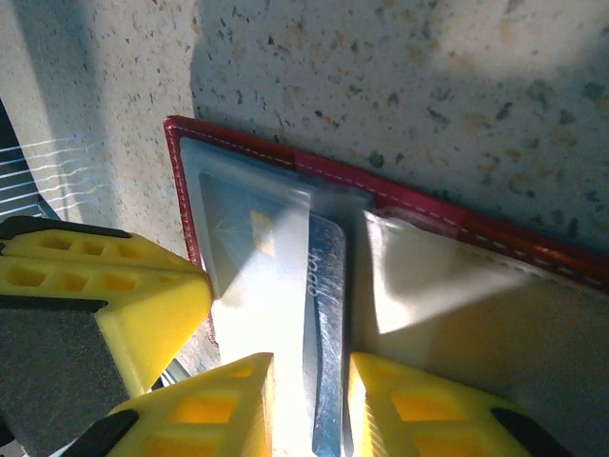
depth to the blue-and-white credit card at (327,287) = 8.3 centimeters
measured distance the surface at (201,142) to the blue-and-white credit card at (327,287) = 5.7 centimeters
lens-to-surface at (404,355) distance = 7.9 centimeters
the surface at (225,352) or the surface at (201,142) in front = The surface at (201,142)
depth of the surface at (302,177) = 8.1 centimeters
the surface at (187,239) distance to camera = 14.0 centimeters
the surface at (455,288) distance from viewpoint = 6.4 centimeters
